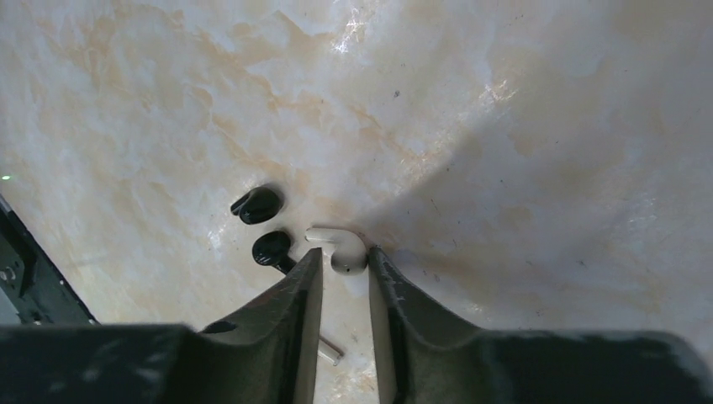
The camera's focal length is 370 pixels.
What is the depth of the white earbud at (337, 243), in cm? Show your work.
Actual size ≈ 2.5 cm
Endpoints: (323, 228), (362, 270)
Apparent size = √((362 - 323)² + (270 - 228)²) = 57 px
Depth = focal length · actual size / apparent size = 370 · 2.5 / 57 = 16.2 cm
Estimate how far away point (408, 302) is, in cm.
8.9
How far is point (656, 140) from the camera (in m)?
0.097
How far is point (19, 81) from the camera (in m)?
0.247
